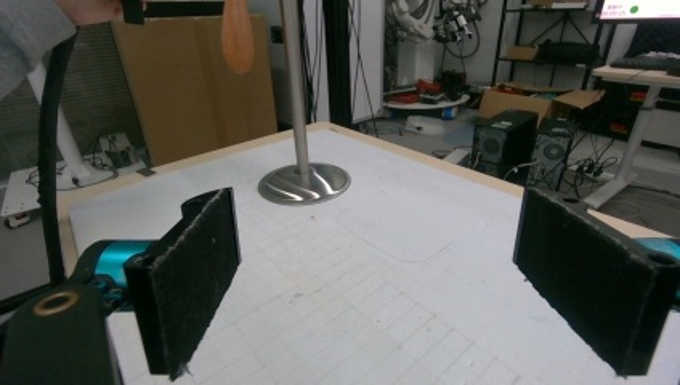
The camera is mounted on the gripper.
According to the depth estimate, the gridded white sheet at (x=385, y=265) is 1.2 feet from the camera.
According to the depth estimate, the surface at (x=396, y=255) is 1.3 feet from the camera.
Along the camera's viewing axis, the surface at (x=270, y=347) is 1.0 feet out.
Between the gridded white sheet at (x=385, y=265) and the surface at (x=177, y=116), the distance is 5.8 feet.
